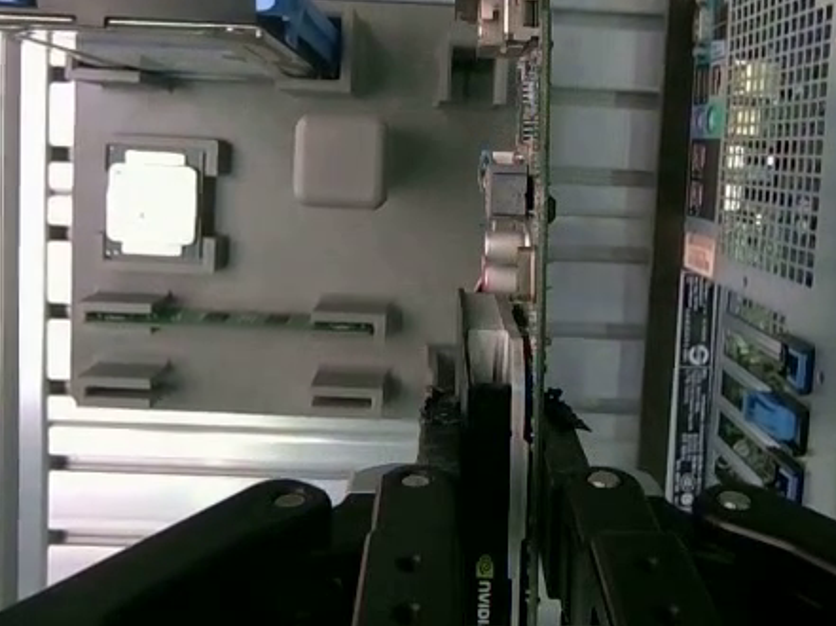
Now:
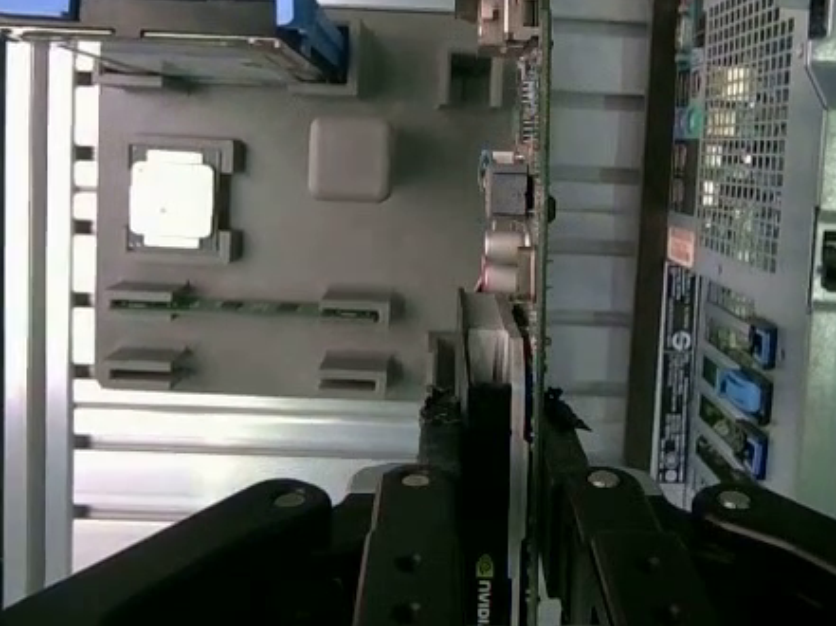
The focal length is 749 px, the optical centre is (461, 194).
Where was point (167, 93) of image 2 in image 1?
[146, 90]
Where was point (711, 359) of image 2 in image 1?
[734, 377]
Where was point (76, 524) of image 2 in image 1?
[51, 550]
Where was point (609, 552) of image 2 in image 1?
on the gripper
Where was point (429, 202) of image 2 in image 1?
[428, 206]
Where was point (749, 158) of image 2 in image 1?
[776, 160]
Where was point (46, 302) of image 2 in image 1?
[18, 313]
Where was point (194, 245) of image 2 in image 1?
[176, 253]
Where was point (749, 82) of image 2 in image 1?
[779, 76]
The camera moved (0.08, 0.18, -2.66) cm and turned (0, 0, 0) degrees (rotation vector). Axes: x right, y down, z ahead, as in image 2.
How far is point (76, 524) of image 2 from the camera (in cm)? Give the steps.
Same point in image 1: (51, 550)
Lens distortion: small
Without the rotation = (51, 550) rotated by (0, 0, 0) degrees = (51, 550)
Shift in y = 550 - 524 = 26 px
Pixels from centre = 550 - 194 = 356 px
Depth = (focal length * move down - pixels from centre * move ahead) / shift = (749 * 0.18 - 356 * (-2.66)) / 26 = (134.82 - (-946.96)) / 26 = 1081.78 / 26 = 41.6 cm
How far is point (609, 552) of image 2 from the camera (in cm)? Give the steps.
Same point in image 1: it moves with the camera, so can't triangulate
Depth: about 8.5 cm
